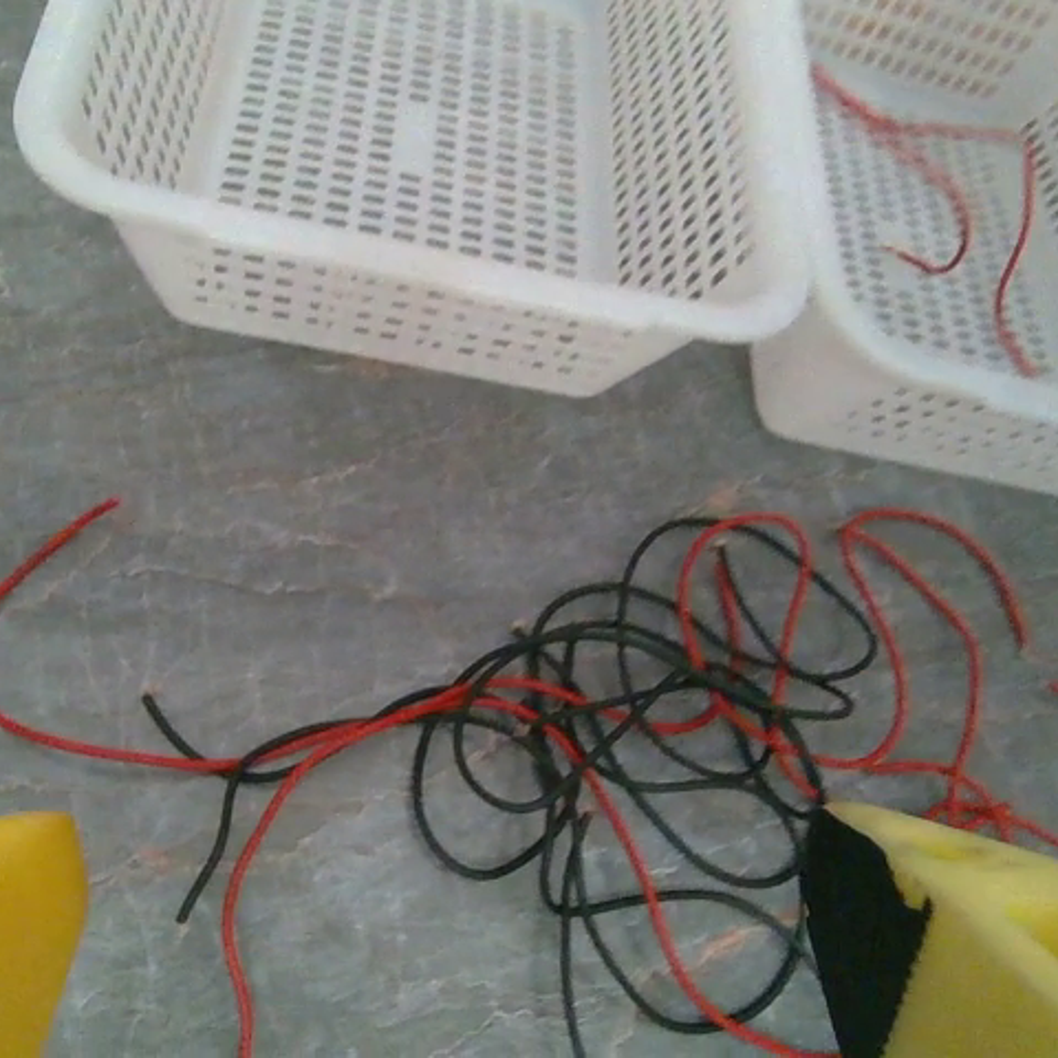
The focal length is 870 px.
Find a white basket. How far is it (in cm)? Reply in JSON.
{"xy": [521, 192], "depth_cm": 42.5}
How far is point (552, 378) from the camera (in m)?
0.358
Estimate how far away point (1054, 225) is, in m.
0.489
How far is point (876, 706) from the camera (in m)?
0.356
